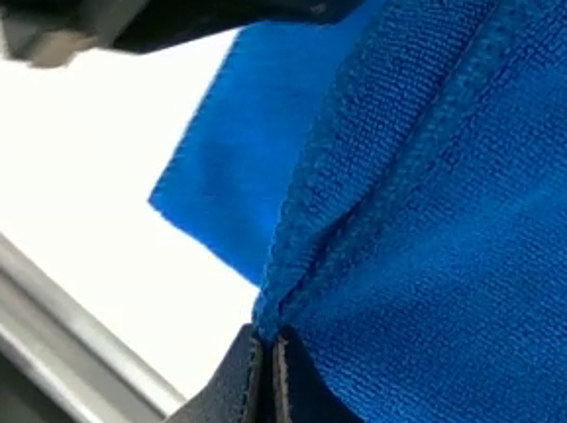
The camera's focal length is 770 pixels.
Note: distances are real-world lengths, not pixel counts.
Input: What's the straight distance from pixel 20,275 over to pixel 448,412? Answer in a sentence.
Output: distance from pixel 20,275 to pixel 448,412 is roughly 20cm
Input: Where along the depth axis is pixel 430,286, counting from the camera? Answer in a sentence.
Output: Pixel 430,286 sits 18cm from the camera.
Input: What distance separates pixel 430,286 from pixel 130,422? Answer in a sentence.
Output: The segment joining pixel 430,286 and pixel 130,422 has a length of 17cm.
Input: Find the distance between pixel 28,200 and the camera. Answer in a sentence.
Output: The distance from the camera to pixel 28,200 comes out to 29cm.
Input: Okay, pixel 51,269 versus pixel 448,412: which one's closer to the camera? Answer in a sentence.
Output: Of the two, pixel 51,269 and pixel 448,412, the one nearest the camera is pixel 448,412.
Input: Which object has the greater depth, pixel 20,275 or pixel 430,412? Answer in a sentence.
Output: Between pixel 20,275 and pixel 430,412, the object deeper in the scene is pixel 20,275.
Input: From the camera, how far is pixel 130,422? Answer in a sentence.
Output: From the viewpoint of this photo, pixel 130,422 is 30cm away.
